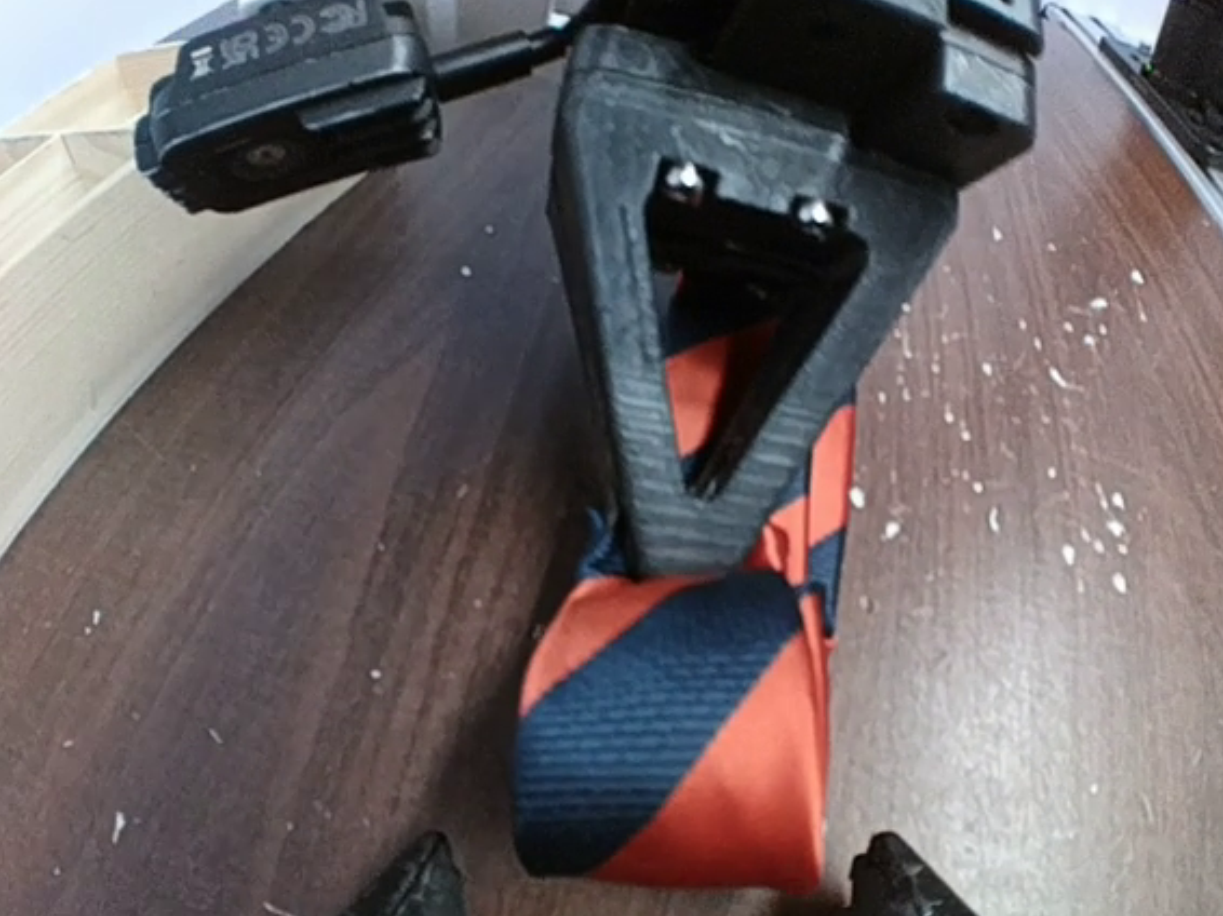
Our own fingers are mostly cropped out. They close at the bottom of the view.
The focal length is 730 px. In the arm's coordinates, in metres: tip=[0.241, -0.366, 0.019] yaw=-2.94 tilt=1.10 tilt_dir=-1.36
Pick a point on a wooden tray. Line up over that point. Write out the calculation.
Wooden tray: at (76, 279)
Where the gripper would land: (657, 874)
Error right in the image: about -0.143 m
Error up in the image: about 0.108 m
Image right, in the arm's axes = (cos(yaw), sin(yaw)) = (cos(-2.94), sin(-2.94)) = (-0.980, -0.200)
Image up, in the arm's axes = (-sin(yaw), cos(yaw)) = (0.200, -0.980)
Move = error right * image right + error up * image up = -0.143 * (-0.980, -0.200) + 0.108 * (0.200, -0.980) = (0.162, -0.077) m
Goal = tip + move = (0.241, -0.366) + (0.162, -0.077) = (0.403, -0.443) m
Distance to move = sqrt(0.162^2 + (-0.077)^2) = 0.179 m
Lined up to begin with (within 0.02 m)? 0.179 >= 0.02, so no
